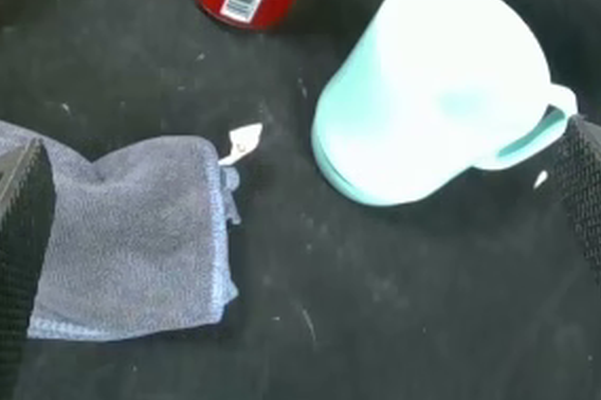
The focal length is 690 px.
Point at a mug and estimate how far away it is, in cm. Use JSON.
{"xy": [434, 94], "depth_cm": 27.6}
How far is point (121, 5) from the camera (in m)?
0.346
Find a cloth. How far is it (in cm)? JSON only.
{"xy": [128, 244], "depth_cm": 25.3}
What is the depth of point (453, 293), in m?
0.338
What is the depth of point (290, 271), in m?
0.317
